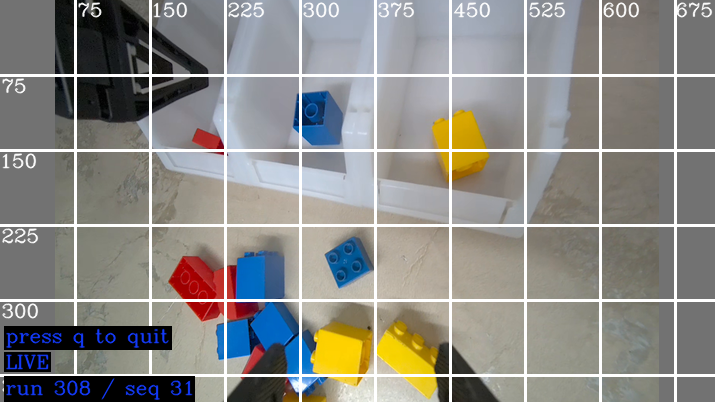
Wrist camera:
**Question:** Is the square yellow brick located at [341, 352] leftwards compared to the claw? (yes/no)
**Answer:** Yes

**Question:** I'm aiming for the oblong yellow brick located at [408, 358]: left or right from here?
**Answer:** Right

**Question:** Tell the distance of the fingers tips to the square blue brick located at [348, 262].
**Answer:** 0.138 metres

